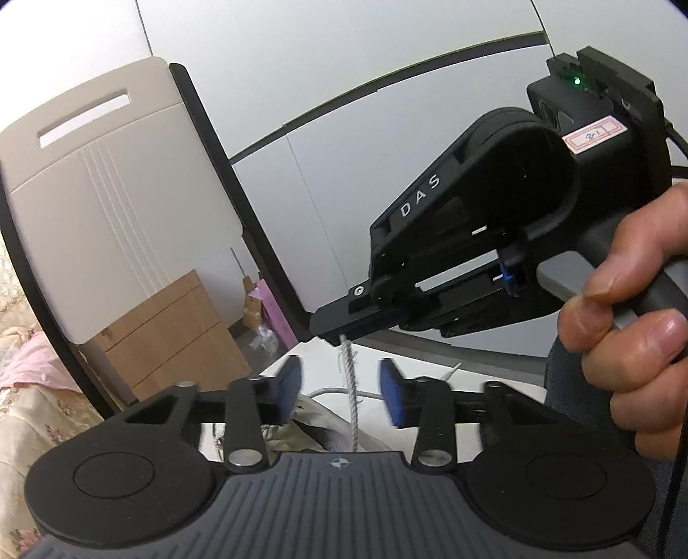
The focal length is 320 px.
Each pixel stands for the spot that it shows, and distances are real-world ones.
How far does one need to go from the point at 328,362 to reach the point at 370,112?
52.5 cm

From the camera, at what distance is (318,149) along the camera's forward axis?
2.572 feet

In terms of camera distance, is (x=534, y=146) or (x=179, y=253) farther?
(x=179, y=253)

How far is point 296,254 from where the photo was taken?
113.0cm

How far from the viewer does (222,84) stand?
874 millimetres

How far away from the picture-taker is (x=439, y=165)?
0.317 feet

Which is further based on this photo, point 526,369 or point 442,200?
point 526,369

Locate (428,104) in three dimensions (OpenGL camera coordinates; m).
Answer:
(0.170, 0.349, -0.524)

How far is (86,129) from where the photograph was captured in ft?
0.997

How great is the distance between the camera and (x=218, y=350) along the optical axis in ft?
3.413

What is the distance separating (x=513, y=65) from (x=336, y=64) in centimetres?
38.8

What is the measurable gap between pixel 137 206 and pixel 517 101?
607 mm

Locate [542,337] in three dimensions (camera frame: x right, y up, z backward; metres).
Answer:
(0.473, -0.116, -0.636)

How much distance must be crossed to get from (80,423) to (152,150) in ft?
1.972

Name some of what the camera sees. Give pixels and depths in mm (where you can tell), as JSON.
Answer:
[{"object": "walls", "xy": [366, 56], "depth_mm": 537}, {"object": "lace", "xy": [349, 387]}]

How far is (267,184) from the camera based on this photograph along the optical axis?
3.323 feet

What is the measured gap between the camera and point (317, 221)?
95.1cm

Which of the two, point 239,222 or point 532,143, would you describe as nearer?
point 532,143
